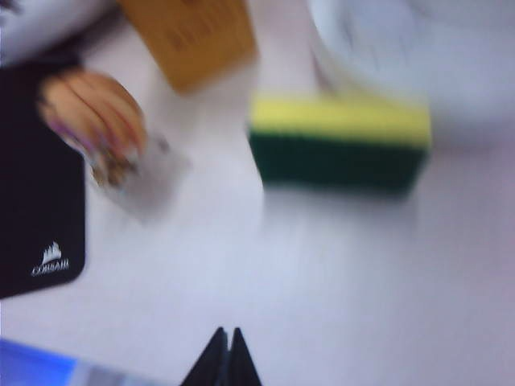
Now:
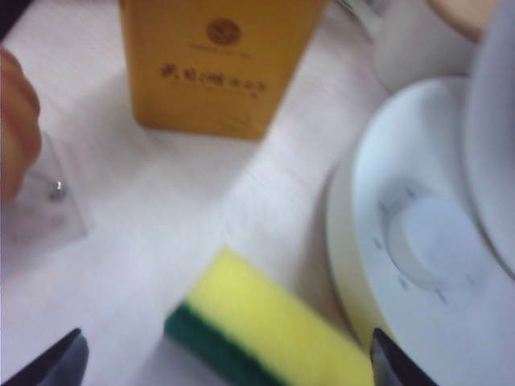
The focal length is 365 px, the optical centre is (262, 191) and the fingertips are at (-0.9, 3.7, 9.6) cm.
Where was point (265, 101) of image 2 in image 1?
[240, 25]
